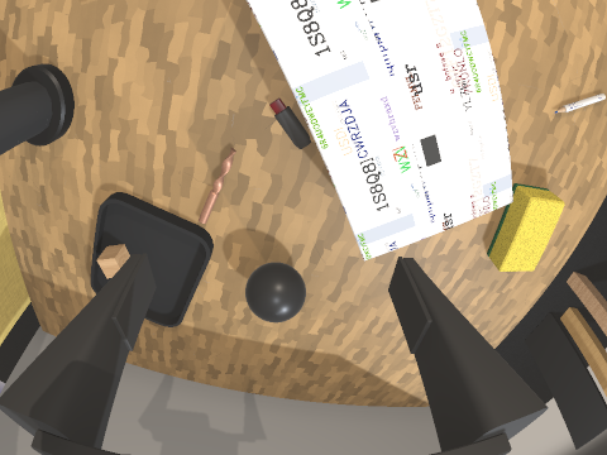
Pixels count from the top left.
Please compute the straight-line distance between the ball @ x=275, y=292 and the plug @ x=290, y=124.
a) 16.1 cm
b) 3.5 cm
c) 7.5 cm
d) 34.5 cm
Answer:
a
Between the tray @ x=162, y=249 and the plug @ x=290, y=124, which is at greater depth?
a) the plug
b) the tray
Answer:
b
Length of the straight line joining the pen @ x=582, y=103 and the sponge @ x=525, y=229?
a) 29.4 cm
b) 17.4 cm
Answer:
b
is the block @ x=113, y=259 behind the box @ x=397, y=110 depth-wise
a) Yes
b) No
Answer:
a
